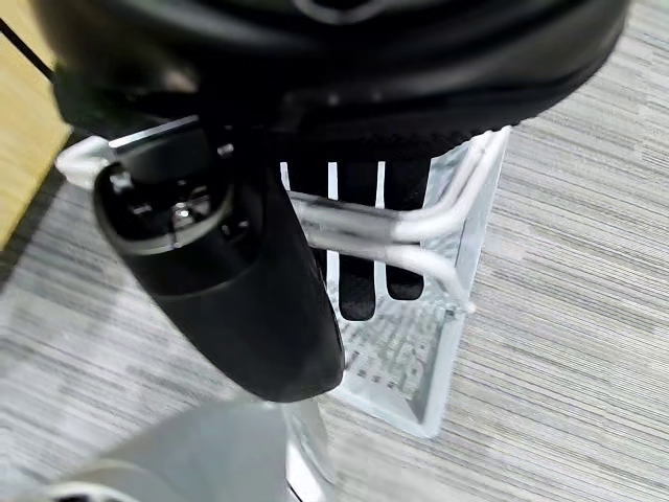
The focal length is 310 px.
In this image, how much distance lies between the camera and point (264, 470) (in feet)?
0.719

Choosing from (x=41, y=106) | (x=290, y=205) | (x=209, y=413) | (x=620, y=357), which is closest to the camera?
(x=290, y=205)

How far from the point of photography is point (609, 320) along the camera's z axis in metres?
0.601

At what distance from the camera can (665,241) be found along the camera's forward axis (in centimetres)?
64.4

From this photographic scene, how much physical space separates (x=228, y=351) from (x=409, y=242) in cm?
6.2

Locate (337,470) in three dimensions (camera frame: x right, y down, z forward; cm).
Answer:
(0.6, 35.6, 54.0)

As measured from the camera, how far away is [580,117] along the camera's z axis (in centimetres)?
72.3

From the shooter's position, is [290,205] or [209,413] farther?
[209,413]

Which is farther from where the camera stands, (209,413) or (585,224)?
(585,224)

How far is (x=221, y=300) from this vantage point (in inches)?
2.27

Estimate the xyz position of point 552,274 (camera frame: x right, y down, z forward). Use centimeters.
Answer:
(43.5, 2.5, 62.7)

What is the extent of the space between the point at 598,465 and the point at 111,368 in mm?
878

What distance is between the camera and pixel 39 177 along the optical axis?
53.6 cm

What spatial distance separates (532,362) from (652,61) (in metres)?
0.829

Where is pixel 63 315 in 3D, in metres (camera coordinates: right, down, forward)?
(-0.520, 0.103, 0.607)

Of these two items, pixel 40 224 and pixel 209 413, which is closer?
pixel 209 413

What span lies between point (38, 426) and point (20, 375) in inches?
3.94

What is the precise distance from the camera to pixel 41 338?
0.596 metres

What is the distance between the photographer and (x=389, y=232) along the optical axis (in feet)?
0.323

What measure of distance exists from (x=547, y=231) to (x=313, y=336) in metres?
0.729

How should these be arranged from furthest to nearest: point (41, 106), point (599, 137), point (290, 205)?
point (599, 137), point (41, 106), point (290, 205)

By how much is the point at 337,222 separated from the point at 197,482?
0.136 meters

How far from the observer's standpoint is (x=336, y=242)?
0.105 metres
